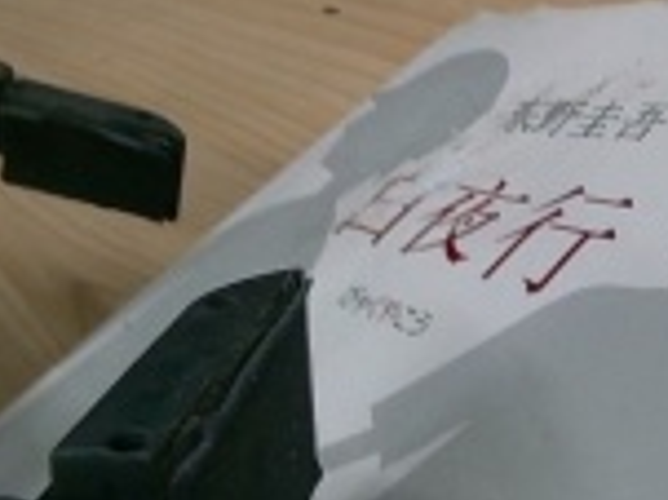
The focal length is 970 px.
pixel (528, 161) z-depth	16 centimeters.
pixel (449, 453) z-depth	10 centimeters.
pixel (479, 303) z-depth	12 centimeters.
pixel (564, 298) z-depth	11 centimeters.
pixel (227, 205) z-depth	28 centimeters.
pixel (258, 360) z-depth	8 centimeters.
